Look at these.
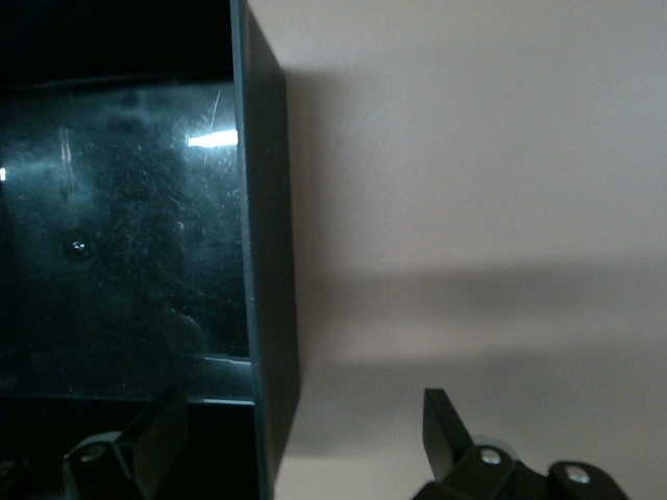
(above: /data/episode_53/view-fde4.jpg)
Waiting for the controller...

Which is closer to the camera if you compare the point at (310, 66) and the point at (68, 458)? the point at (68, 458)
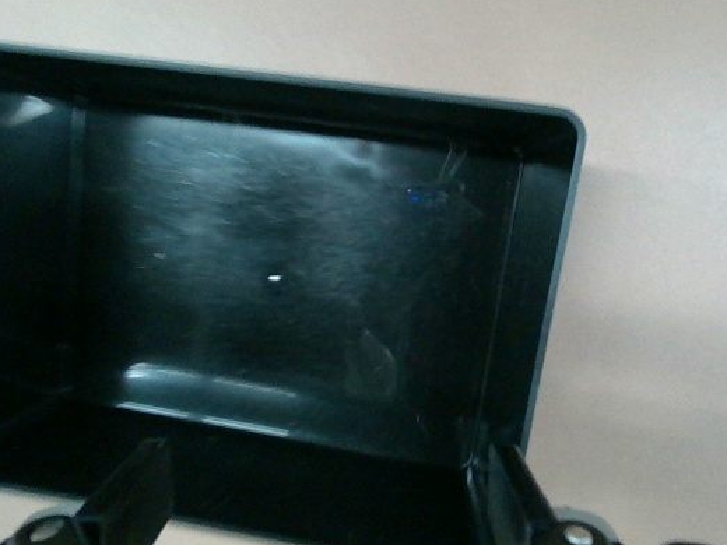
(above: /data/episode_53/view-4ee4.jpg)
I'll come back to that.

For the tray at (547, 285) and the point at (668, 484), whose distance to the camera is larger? the point at (668, 484)
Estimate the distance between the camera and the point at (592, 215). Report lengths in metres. 0.330 m
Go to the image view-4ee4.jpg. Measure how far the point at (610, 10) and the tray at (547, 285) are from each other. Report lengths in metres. 0.180 m
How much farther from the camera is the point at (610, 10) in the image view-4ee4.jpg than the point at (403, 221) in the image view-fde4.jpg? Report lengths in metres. 0.070 m
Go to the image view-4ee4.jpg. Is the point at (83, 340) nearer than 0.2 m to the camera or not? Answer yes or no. no
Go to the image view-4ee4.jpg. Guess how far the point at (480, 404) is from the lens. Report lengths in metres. 0.350 m
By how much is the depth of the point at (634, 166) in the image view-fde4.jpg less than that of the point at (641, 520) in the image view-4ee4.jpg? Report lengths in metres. 0.132 m
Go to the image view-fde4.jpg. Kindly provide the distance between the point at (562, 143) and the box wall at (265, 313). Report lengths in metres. 0.187 m
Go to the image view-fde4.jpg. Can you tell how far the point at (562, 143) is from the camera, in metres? 0.224 m
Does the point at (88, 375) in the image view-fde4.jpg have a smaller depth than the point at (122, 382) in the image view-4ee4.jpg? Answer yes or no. yes
